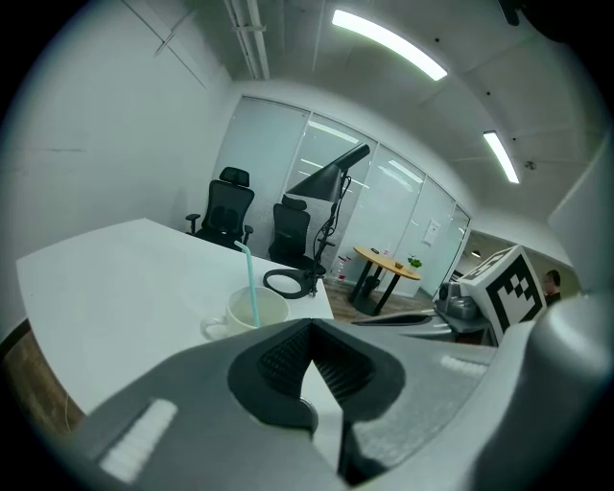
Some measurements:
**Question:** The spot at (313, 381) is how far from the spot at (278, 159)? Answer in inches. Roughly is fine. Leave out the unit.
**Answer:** 85

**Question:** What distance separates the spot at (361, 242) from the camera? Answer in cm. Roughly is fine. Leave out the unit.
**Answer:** 219

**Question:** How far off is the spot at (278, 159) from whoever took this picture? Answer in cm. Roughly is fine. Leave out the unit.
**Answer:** 178

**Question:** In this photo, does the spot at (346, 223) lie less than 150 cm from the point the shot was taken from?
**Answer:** no

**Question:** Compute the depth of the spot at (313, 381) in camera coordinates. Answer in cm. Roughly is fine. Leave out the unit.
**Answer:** 19

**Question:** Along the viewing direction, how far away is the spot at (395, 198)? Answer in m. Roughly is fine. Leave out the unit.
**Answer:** 2.05

